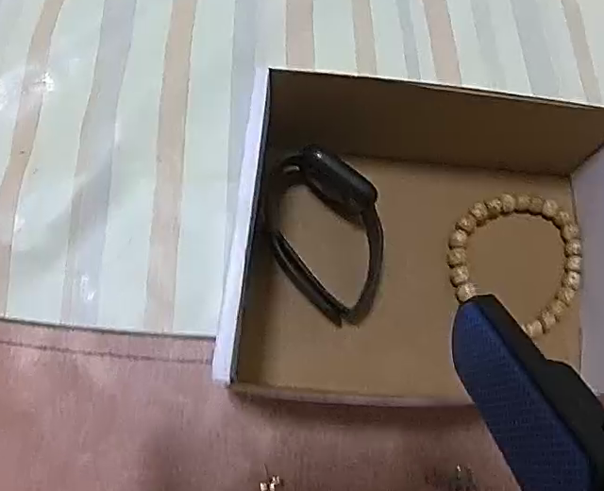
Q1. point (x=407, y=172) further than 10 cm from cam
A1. yes

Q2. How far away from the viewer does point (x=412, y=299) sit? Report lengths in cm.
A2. The camera is 26.9 cm from point (x=412, y=299).

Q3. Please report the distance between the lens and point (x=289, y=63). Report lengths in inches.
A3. Approximately 11.6 in.

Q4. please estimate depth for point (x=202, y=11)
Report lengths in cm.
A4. Approximately 29.8 cm.

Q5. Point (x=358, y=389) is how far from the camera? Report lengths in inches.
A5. It's roughly 10.1 in from the lens.

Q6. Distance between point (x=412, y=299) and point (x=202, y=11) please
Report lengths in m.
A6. It comes to 0.189 m.

